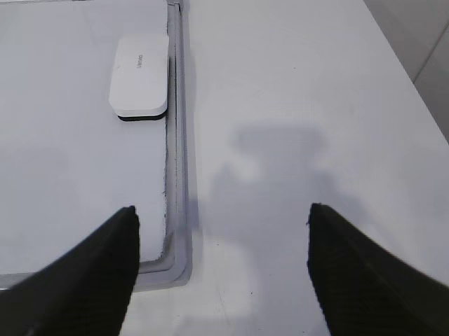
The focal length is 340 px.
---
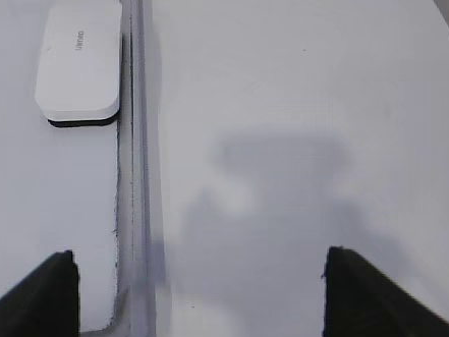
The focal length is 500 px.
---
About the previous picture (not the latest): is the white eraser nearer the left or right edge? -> left
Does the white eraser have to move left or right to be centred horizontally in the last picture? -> right
